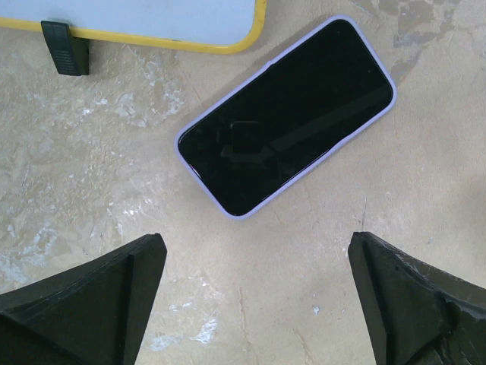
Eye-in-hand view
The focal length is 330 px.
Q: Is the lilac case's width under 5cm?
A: No
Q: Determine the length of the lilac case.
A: About 14.9cm
